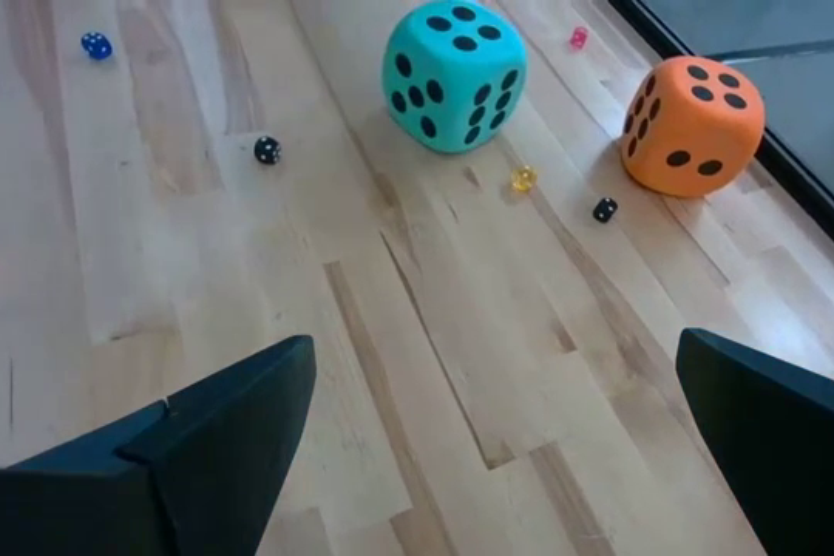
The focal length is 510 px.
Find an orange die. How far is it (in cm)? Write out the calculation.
Pixel: (695, 122)
Edges: (663, 192), (721, 64)
Span in the image = sqrt((721 - 663)**2 + (192 - 64)**2) = 141 px
Actual span ~ 10.5 cm
Depth = focal length * actual span / span in the image = 510 * 10.5 / 141 = 38.0 cm
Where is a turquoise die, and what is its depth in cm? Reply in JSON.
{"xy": [454, 56], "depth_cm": 32.4}
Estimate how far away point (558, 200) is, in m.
0.391
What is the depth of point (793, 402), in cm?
7.6
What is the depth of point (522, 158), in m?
0.410
